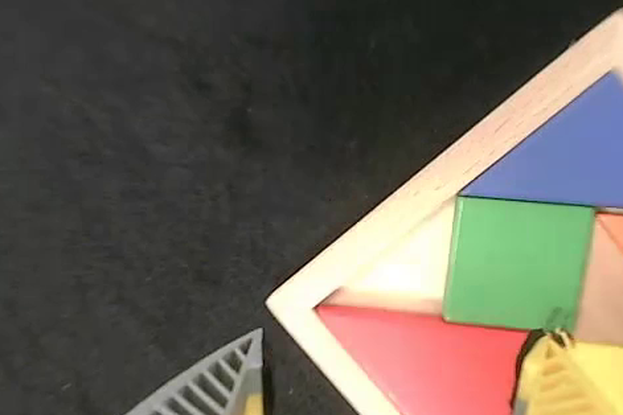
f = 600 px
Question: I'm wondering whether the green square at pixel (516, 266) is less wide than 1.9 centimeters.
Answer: Nope.

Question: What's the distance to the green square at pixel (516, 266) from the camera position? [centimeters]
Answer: Roughly 15.8 centimeters from the viewpoint.

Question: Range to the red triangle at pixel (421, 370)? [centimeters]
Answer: 17.2 centimeters, roughly.

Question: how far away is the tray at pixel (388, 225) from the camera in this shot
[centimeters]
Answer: I'd estimate 16.5 centimeters.

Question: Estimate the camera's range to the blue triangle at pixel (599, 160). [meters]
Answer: That's 0.149 meters.

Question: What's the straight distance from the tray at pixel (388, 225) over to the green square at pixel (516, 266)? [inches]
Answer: About 1.4 inches.

